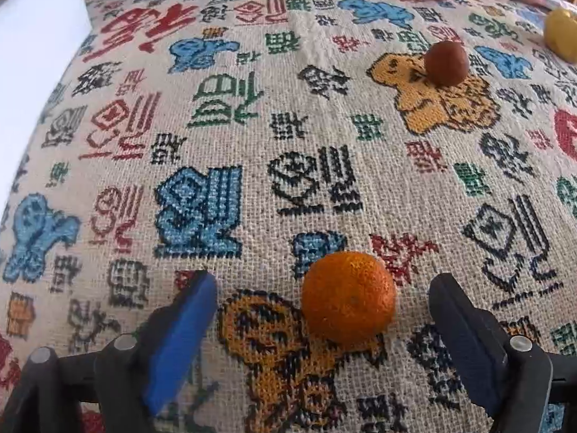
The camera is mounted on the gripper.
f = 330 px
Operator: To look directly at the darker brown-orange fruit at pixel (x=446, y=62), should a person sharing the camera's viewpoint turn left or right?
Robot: right
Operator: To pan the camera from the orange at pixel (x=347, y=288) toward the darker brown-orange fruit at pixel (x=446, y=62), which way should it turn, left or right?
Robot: right
